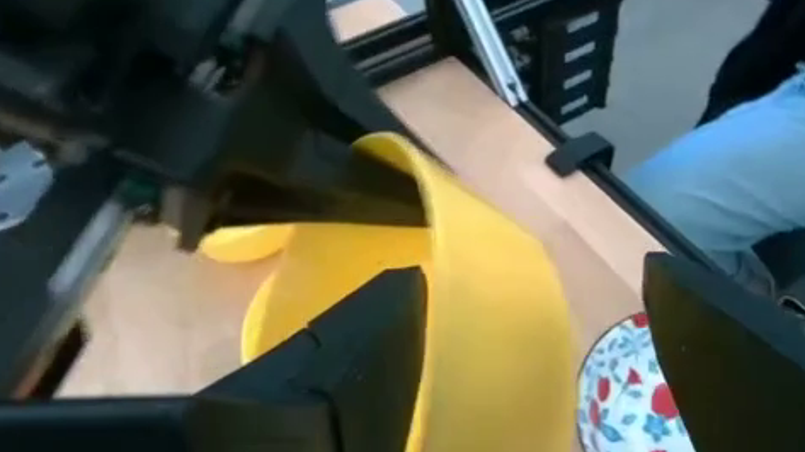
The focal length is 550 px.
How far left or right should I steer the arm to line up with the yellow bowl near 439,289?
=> left by 18 mm
